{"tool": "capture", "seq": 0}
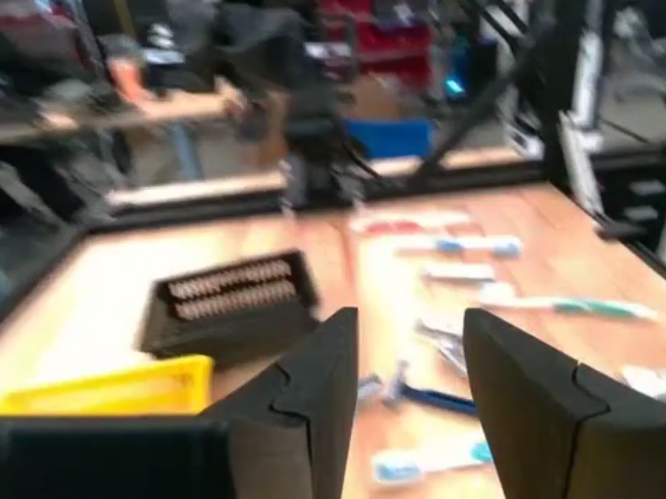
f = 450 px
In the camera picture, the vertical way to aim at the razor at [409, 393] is down.
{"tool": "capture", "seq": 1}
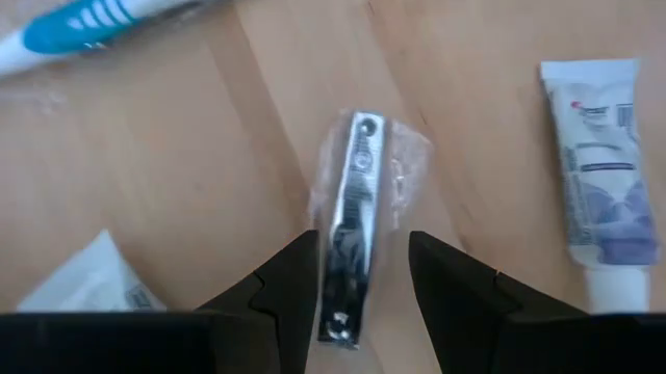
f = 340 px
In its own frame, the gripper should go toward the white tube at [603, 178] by 9 cm to the right and 2 cm up.
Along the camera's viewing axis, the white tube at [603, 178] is 12 cm out.
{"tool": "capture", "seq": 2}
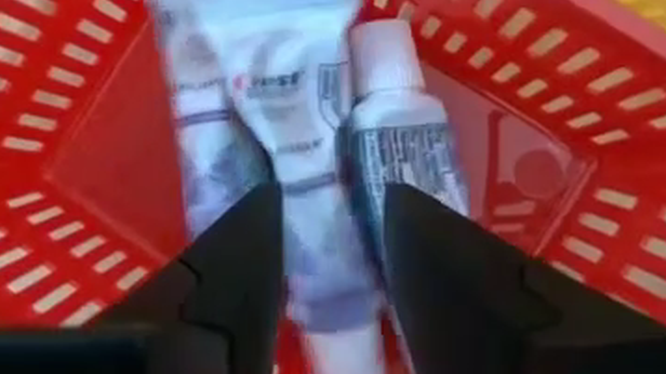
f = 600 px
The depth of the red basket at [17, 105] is 15 cm.
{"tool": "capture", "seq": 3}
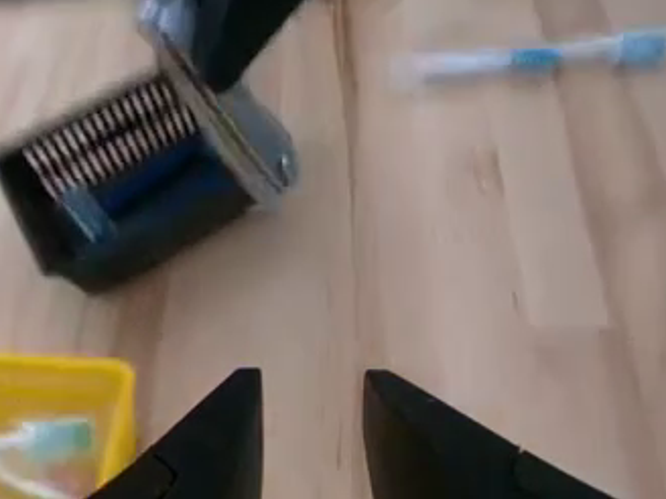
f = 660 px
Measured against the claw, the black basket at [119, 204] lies left.
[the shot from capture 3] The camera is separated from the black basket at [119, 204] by 42 cm.
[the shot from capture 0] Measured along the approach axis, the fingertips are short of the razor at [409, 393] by 21 cm.
